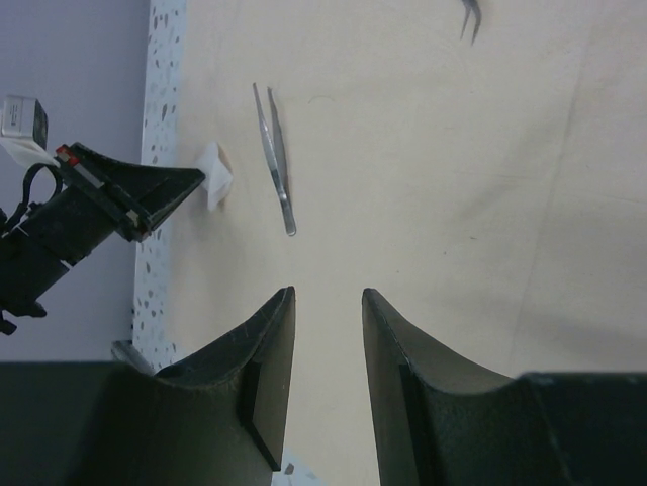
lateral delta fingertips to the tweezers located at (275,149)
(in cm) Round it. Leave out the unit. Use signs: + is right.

-5

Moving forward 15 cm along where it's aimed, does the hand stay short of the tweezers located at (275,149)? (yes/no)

yes

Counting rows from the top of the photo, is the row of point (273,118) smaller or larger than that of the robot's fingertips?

smaller

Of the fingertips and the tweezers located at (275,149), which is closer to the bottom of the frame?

the fingertips

